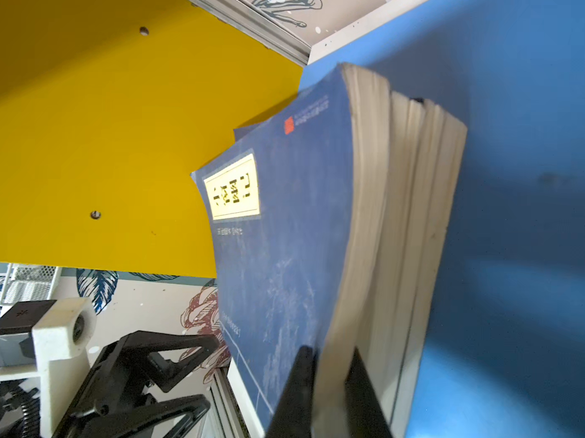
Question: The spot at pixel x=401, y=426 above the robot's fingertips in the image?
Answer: No.

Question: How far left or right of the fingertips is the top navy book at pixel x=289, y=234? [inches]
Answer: It's 0.6 in to the left.

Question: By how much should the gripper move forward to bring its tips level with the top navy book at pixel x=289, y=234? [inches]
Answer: The top navy book at pixel x=289, y=234: 1.5 in.

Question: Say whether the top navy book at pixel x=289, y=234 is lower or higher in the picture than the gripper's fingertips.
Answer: The top navy book at pixel x=289, y=234 is higher in the picture.

